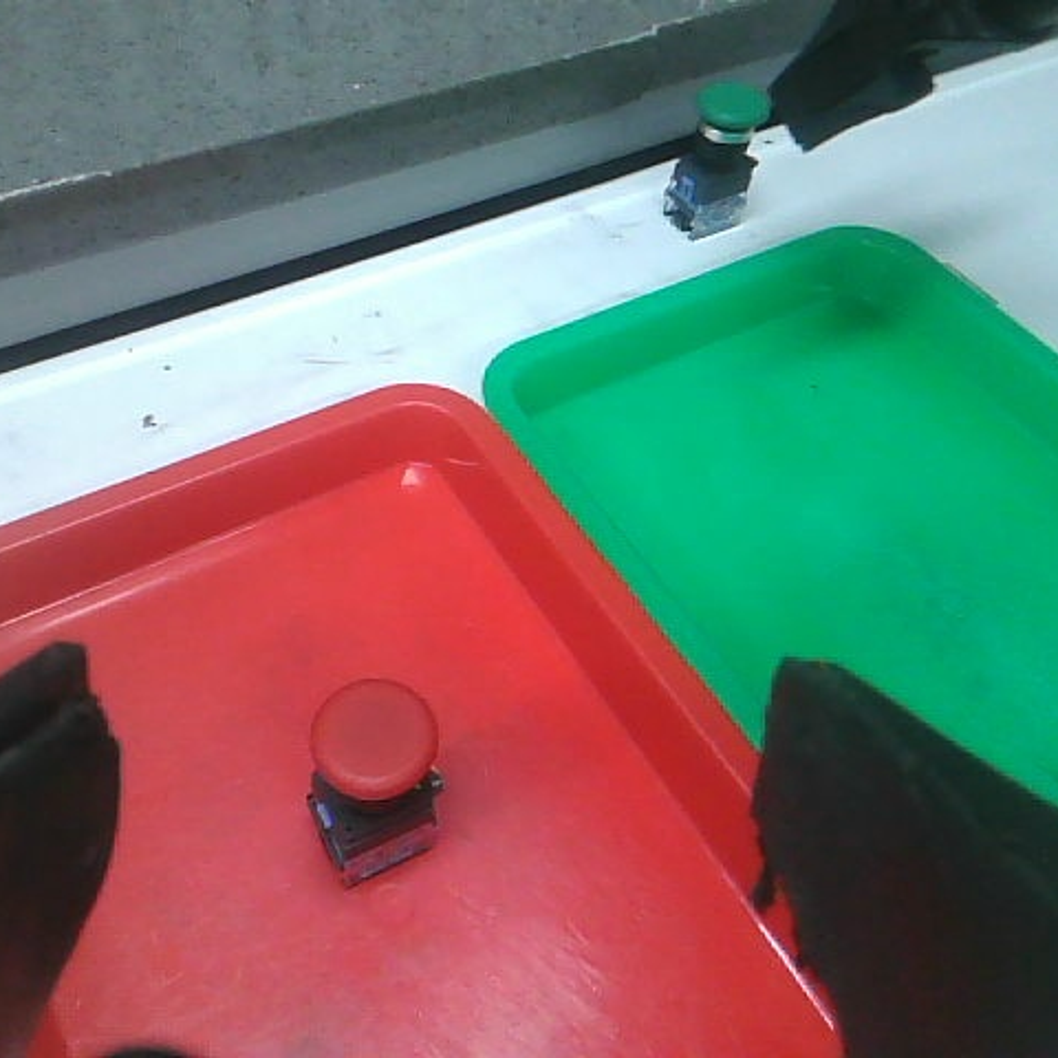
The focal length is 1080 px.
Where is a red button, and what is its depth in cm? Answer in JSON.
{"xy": [373, 732], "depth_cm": 32.1}
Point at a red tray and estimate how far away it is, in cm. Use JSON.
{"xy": [373, 538], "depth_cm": 46.0}
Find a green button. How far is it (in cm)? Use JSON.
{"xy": [737, 109], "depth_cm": 57.4}
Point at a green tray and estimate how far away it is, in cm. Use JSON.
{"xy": [825, 457], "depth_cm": 50.0}
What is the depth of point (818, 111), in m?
0.451
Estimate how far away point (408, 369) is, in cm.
52.8
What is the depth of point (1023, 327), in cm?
53.6
